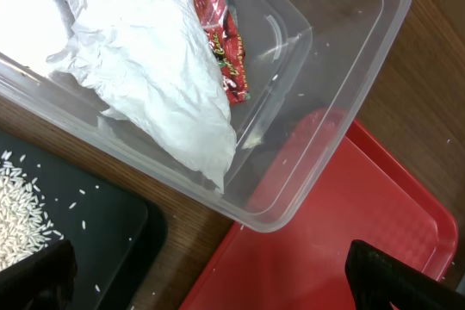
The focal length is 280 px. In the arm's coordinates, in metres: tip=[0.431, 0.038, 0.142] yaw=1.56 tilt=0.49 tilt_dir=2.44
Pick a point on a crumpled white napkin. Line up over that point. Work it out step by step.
Crumpled white napkin: at (160, 77)
Where the gripper would land: (154, 179)
Offset right in the image ~ -0.001 m
Offset up in the image ~ 0.077 m
Image right, in the arm's axes = (cos(yaw), sin(yaw)) = (cos(1.56), sin(1.56)) = (0.011, 1.000)
Image up, in the arm's axes = (-sin(yaw), cos(yaw)) = (-1.000, 0.011)
Move = offset right * image right + offset up * image up = -0.001 * (0.011, 1.000) + 0.077 * (-1.000, 0.011) = (-0.077, 0.000) m
Target = tip + move = (0.431, 0.038) + (-0.077, 0.000) = (0.354, 0.038) m
Length of the move = sqrt((-0.077)**2 + 0.000**2) = 0.077 m
Lined up before moving (within 0.02 m)? 0.077 >= 0.02, so no
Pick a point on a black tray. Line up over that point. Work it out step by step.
Black tray: at (109, 225)
Where the gripper would land: (154, 179)
Offset right in the image ~ -0.037 m
Offset up in the image ~ -0.036 m
Image right, in the arm's axes = (cos(yaw), sin(yaw)) = (cos(1.56), sin(1.56)) = (0.011, 1.000)
Image up, in the arm's axes = (-sin(yaw), cos(yaw)) = (-1.000, 0.011)
Move = offset right * image right + offset up * image up = -0.037 * (0.011, 1.000) + (-0.036) * (-1.000, 0.011) = (0.036, -0.037) m
Target = tip + move = (0.431, 0.038) + (0.036, -0.037) = (0.467, 0.001) m
Length of the move = sqrt(0.036**2 + (-0.037)**2) = 0.052 m
Lined up before moving (within 0.02 m)? 0.052 >= 0.02, so no
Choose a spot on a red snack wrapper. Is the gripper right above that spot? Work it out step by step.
Red snack wrapper: at (226, 47)
Where the gripper would land: (154, 179)
Offset right in the image ~ 0.056 m
Offset up in the image ~ 0.110 m
Image right, in the arm's axes = (cos(yaw), sin(yaw)) = (cos(1.56), sin(1.56)) = (0.011, 1.000)
Image up, in the arm's axes = (-sin(yaw), cos(yaw)) = (-1.000, 0.011)
Move = offset right * image right + offset up * image up = 0.056 * (0.011, 1.000) + 0.110 * (-1.000, 0.011) = (-0.109, 0.057) m
Target = tip + move = (0.431, 0.038) + (-0.109, 0.057) = (0.322, 0.095) m
Length of the move = sqrt((-0.109)**2 + 0.057**2) = 0.123 m
Lined up (within 0.02 m)? 0.123 >= 0.02, so no
